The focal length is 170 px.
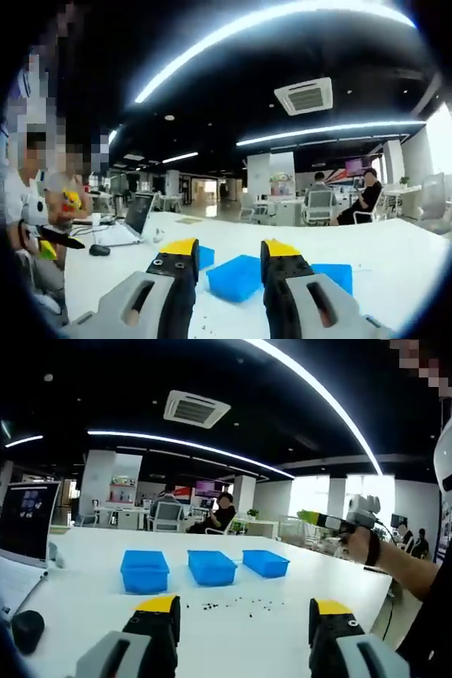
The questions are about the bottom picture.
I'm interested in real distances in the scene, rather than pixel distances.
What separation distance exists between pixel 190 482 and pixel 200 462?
710 mm

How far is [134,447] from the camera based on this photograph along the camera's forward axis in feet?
13.782

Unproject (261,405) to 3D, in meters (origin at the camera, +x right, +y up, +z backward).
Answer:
(0.488, 1.582, -2.133)

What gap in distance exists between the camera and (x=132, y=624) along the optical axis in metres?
0.063

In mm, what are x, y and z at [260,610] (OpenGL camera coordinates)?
(71, -218, -304)

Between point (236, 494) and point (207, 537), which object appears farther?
point (236, 494)

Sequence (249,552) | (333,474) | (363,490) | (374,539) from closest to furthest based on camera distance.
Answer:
(374,539)
(249,552)
(363,490)
(333,474)

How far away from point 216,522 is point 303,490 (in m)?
3.499

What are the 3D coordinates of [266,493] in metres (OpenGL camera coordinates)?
(1.320, 0.499, -5.317)

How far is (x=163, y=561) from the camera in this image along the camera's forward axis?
423mm

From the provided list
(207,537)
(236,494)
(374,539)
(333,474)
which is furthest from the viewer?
(236,494)

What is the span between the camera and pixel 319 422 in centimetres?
217.8

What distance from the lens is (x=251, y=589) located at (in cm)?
40.6

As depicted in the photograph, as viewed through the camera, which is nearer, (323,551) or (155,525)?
(155,525)

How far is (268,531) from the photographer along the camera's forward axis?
4722 mm

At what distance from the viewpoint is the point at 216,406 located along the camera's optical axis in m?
2.110

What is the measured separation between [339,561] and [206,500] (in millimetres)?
3164

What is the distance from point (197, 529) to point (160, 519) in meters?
0.663

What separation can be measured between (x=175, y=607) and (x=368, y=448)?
347.5cm

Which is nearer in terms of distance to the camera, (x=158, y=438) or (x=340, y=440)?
(x=340, y=440)

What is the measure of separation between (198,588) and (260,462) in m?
4.539

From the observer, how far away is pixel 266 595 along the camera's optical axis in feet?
1.228

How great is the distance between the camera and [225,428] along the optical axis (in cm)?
303.1
